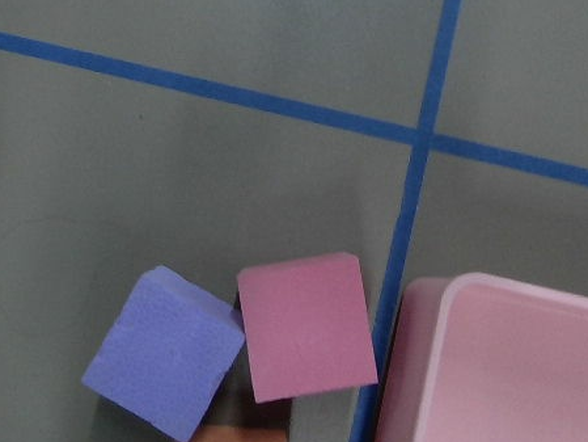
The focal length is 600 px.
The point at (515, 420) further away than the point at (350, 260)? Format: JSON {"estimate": true}
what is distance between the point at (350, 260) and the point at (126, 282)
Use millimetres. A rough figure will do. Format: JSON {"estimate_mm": 136}
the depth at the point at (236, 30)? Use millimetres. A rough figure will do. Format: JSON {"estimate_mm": 354}
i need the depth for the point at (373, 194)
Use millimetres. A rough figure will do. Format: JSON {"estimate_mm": 358}
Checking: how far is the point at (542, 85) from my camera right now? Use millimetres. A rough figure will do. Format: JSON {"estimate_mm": 362}
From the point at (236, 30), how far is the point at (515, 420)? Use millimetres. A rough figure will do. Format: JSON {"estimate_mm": 278}
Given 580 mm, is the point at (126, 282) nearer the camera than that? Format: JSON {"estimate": true}
